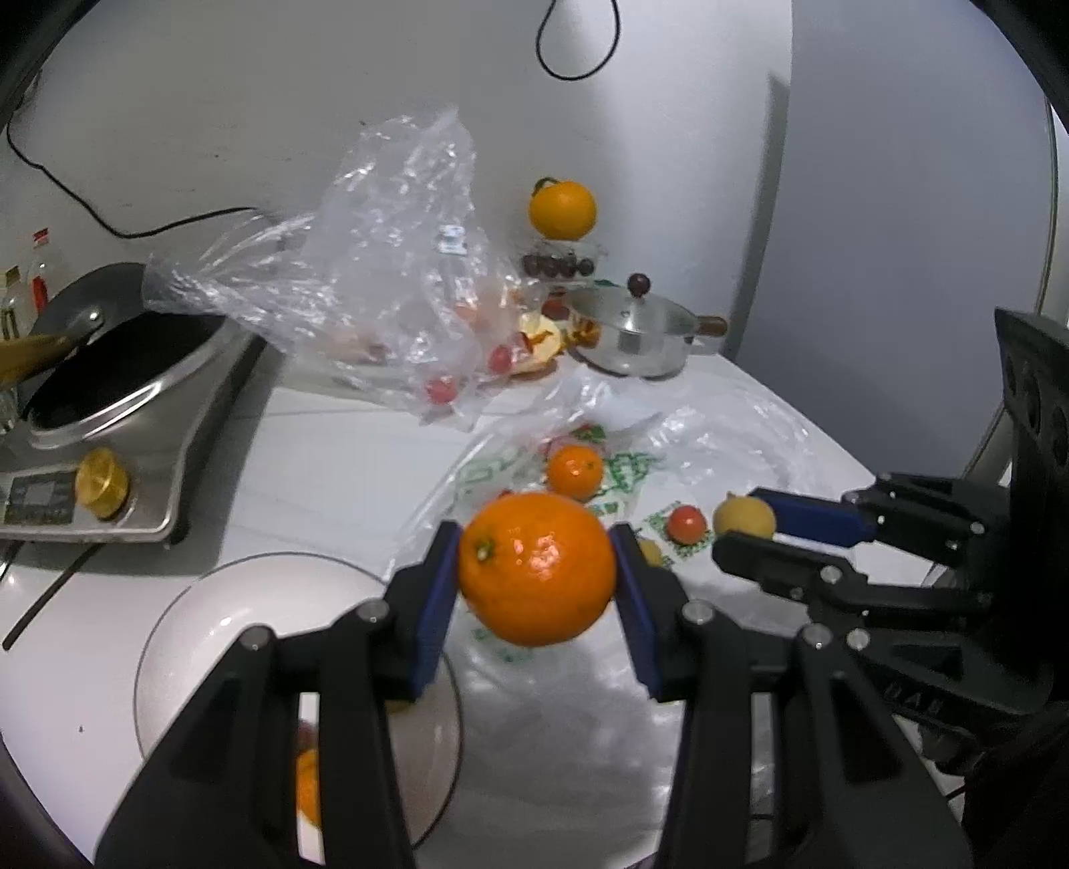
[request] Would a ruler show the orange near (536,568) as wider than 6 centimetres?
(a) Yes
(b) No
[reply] b
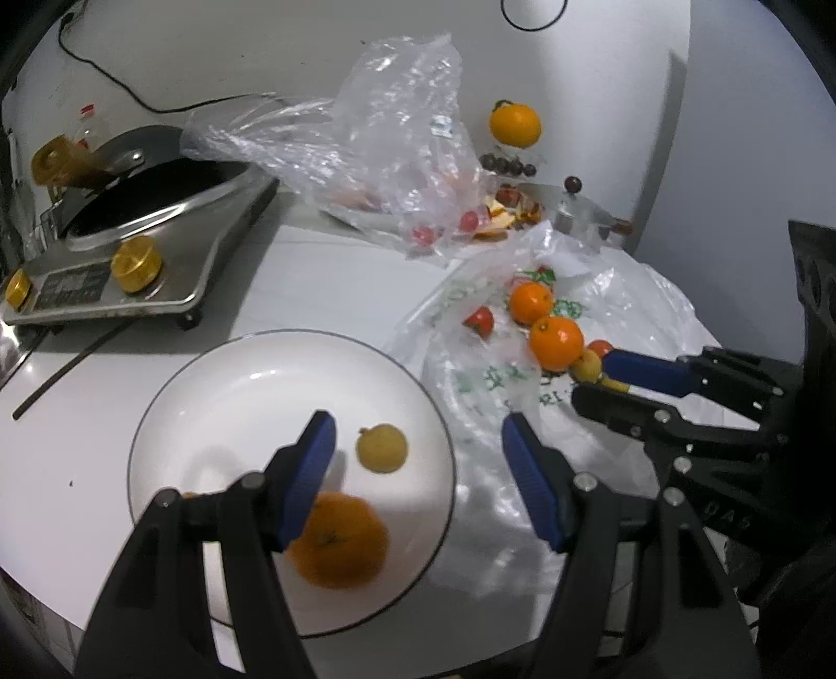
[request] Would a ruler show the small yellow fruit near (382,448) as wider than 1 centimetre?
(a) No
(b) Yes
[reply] b
